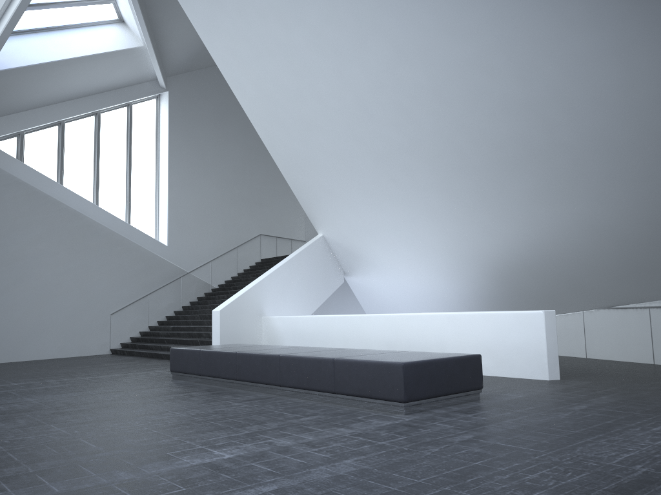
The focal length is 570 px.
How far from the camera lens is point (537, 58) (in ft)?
27.7

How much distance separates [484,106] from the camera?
388 inches

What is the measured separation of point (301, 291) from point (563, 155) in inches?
371

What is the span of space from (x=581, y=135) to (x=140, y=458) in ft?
25.8

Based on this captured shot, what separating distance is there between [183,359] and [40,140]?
11259 millimetres

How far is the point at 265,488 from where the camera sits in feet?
12.2

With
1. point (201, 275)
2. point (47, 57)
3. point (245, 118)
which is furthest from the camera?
point (245, 118)

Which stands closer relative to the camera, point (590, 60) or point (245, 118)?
point (590, 60)

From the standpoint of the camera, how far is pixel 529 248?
12.3m

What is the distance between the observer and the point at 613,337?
12066 mm

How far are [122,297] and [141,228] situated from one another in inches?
112

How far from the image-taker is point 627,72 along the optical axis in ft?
25.4

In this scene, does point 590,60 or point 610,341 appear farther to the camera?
point 610,341

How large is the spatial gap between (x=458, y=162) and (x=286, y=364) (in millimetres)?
5858

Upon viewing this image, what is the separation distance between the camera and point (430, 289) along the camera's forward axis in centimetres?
1695

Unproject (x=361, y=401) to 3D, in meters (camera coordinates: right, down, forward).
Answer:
(0.36, 1.82, 6.77)

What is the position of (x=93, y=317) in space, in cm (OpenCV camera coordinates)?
(-747, 221, 1808)

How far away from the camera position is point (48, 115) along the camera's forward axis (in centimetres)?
1737

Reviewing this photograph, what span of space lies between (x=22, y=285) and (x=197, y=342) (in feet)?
17.7

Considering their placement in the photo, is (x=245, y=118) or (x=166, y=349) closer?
(x=166, y=349)

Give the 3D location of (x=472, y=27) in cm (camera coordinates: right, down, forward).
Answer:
(217, -336, 873)

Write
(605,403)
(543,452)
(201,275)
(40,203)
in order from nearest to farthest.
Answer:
(543,452) → (605,403) → (40,203) → (201,275)

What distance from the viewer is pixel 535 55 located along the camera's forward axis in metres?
8.43
